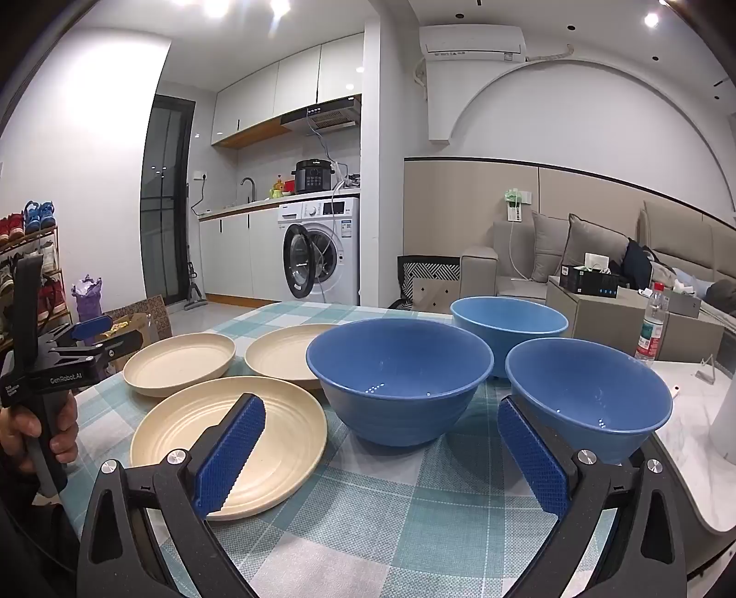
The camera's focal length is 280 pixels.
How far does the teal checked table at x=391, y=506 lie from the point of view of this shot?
approx. 7.0 inches
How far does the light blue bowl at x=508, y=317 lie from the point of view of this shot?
approx. 16.7 inches
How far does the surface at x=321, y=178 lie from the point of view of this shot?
approx. 71.4 inches
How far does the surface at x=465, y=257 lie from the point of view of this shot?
approx. 51.6 inches
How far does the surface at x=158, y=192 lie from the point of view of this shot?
approx. 71.5 inches
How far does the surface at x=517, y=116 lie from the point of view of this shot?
approx. 61.8 inches
